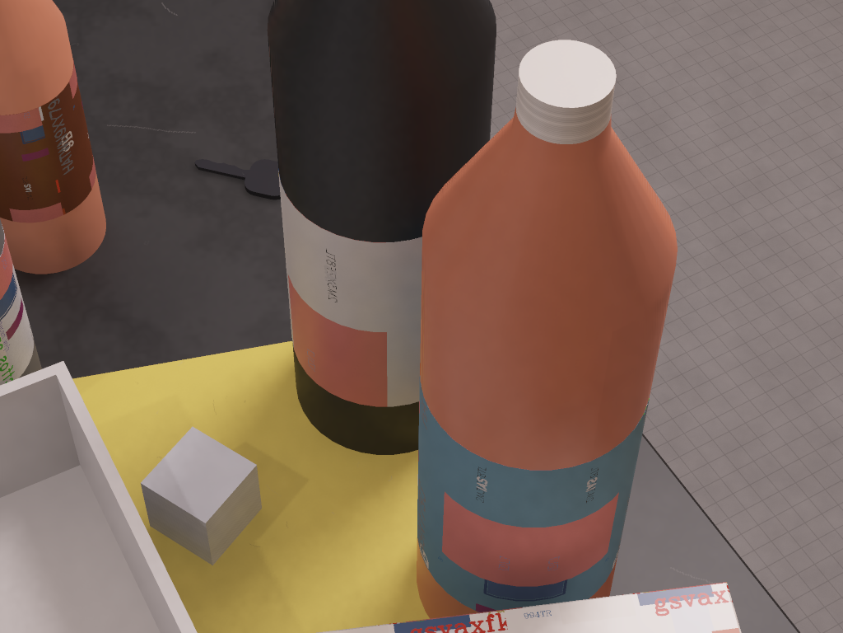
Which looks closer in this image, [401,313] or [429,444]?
[429,444]

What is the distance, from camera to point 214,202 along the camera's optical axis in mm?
906

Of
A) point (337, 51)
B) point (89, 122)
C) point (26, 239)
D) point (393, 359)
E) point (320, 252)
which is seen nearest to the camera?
point (337, 51)

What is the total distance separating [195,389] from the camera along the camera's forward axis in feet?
2.722

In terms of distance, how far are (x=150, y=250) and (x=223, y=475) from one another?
6.87 inches

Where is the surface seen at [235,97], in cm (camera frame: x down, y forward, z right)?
(-12.3, 95.5, -10.5)

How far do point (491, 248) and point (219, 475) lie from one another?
0.821 ft

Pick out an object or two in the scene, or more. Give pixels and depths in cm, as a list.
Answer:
- block [202, 495]: 74.9 cm

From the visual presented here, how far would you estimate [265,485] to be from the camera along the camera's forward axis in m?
0.796

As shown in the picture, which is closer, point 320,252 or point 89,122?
point 320,252

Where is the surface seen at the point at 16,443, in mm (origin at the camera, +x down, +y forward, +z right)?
(57, 763, -182)

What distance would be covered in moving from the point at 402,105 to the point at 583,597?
226 mm

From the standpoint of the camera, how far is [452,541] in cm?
68.2

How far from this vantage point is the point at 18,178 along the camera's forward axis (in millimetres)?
817

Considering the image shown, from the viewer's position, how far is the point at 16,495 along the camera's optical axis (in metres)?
0.788

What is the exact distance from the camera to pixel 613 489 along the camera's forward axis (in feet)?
2.142

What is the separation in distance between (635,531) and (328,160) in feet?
0.804

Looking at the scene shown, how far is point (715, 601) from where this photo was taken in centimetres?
66.5
